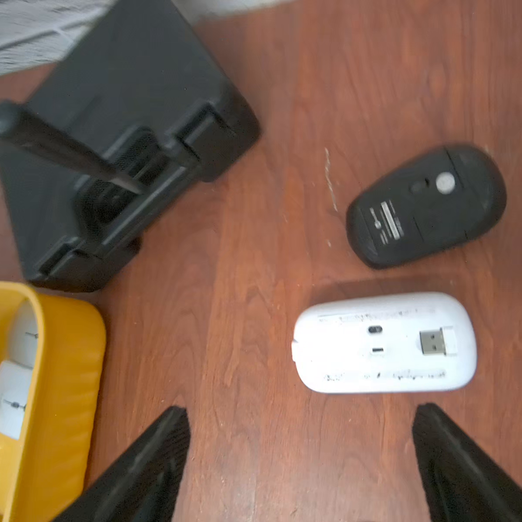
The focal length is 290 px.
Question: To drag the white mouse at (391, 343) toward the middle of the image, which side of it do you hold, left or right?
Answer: left

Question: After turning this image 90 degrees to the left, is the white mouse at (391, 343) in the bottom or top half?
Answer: top

